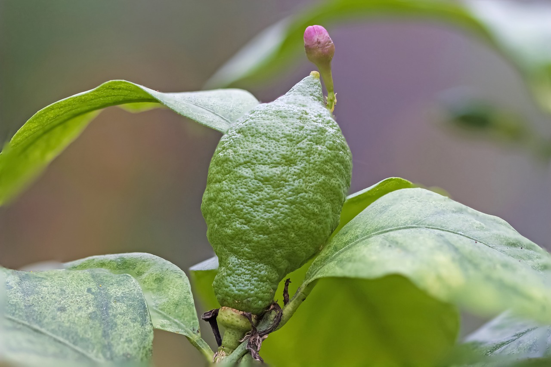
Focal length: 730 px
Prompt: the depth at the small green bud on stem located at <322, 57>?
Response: 21.7 cm

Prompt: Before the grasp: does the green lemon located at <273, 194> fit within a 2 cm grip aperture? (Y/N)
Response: N

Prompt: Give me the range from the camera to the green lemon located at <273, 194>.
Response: 19.0 cm

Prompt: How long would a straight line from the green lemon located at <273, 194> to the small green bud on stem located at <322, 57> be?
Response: 5.1 cm

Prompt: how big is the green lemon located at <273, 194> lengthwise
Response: 6.6 cm

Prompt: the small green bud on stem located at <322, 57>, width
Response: 0.8 cm

